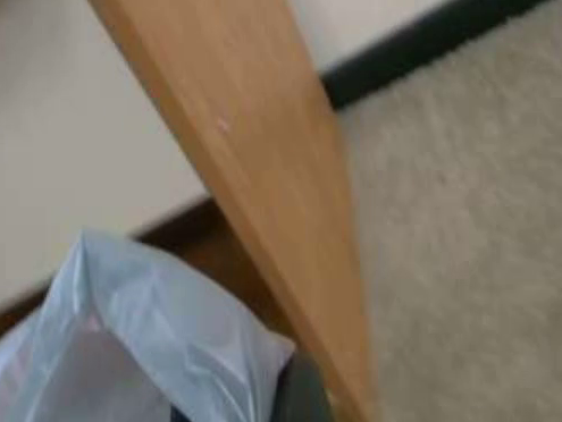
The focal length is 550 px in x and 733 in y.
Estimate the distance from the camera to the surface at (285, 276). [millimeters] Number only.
386
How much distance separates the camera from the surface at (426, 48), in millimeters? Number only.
736
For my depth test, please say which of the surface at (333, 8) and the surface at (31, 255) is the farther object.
surface at (333, 8)
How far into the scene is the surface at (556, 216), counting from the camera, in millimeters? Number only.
577
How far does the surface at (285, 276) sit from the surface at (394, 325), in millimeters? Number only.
234
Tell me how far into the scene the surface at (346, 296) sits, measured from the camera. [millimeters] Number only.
543
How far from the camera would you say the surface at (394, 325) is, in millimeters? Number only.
584
